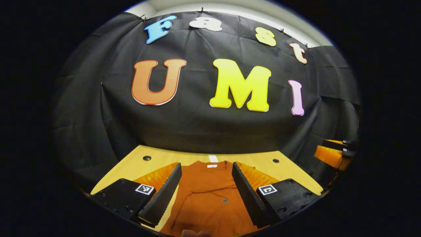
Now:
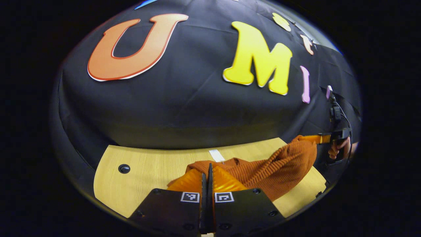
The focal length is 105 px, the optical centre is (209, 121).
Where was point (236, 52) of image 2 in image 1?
[217, 86]
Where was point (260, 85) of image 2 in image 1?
[238, 106]
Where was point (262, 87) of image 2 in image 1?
[240, 108]
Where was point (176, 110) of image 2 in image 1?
[184, 124]
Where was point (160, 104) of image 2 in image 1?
[175, 120]
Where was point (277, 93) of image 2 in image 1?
[257, 111]
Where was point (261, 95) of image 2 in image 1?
[242, 114]
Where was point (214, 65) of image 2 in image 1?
[204, 97]
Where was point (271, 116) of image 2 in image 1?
[257, 129]
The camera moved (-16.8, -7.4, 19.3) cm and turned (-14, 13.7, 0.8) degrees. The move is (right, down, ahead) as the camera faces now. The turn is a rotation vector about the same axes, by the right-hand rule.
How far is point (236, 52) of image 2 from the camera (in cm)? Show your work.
Match in image 1: (217, 86)
Lens distortion: too large to triangulate
Estimated depth ~ 26.1 cm
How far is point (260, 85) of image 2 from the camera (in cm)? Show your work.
Match in image 1: (238, 106)
Lens distortion: too large to triangulate
Estimated depth ~ 34.5 cm
